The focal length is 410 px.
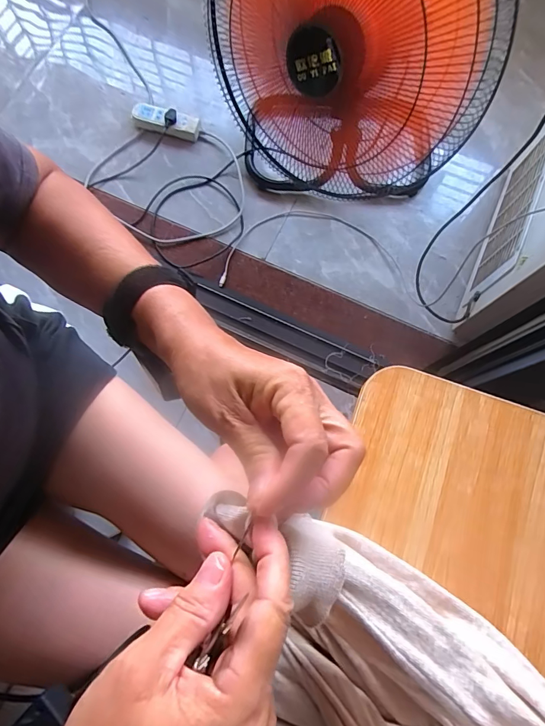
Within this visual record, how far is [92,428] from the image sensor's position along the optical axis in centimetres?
39.9

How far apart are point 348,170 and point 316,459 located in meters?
0.864

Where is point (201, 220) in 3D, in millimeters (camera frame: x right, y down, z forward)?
(-168, -337, 965)

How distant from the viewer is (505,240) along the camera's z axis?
2.712 feet

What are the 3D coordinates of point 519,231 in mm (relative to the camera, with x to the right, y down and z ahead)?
(473, -252, 782)

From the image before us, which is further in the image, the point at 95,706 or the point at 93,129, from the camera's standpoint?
the point at 93,129

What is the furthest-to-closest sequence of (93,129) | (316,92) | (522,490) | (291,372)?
1. (93,129)
2. (316,92)
3. (522,490)
4. (291,372)

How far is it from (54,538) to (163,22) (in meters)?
1.279

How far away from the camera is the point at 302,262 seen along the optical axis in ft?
3.120

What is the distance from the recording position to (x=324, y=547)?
230 millimetres

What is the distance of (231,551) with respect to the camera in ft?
0.690

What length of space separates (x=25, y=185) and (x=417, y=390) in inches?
13.35

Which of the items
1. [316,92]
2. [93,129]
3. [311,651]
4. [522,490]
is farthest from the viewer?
[93,129]

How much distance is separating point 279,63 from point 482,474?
730 mm

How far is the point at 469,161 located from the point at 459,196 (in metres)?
0.086

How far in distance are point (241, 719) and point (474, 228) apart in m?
1.087

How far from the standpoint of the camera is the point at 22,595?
14.06 inches

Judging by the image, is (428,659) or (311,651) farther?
(311,651)

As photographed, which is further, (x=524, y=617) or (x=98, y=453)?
(x=98, y=453)

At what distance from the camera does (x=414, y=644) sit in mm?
228

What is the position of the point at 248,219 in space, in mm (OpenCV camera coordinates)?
(-57, -339, 966)

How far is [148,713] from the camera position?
0.517 feet

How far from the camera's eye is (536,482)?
334mm
